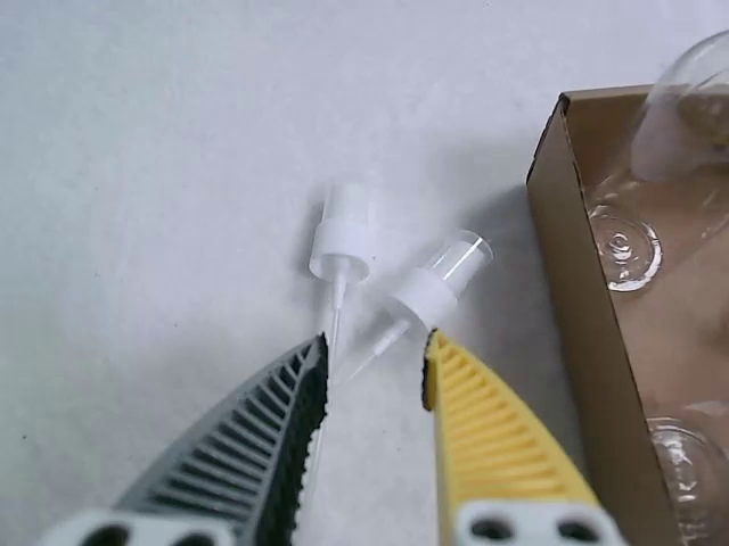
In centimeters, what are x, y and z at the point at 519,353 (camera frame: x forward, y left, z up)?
(19.7, -5.9, -3.0)

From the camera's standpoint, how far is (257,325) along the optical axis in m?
0.21

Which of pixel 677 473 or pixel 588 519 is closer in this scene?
pixel 588 519

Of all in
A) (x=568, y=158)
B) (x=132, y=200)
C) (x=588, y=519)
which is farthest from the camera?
(x=132, y=200)

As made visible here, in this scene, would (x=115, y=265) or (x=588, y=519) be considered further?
(x=115, y=265)

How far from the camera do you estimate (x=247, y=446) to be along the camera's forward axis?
0.304 feet

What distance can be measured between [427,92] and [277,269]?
4.70 inches

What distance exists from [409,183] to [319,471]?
0.13m

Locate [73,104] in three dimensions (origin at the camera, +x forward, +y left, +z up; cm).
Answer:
(28.0, 15.8, 9.3)

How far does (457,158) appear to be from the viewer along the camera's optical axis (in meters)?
0.23

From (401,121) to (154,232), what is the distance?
127 mm

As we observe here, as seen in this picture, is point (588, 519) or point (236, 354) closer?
point (588, 519)

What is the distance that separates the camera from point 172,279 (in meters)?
0.22

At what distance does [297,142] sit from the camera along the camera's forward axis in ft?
0.81

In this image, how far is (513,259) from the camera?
0.21 metres

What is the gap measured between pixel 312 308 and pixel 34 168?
168 mm

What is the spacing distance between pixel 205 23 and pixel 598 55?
0.22 m

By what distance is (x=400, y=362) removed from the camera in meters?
0.20

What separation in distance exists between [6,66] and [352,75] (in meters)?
0.21

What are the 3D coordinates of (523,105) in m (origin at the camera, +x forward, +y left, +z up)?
(0.252, -0.077, 0.083)

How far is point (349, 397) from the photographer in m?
0.20

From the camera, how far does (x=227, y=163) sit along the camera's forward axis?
24.6 centimetres

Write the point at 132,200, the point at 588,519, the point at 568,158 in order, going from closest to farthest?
1. the point at 588,519
2. the point at 568,158
3. the point at 132,200
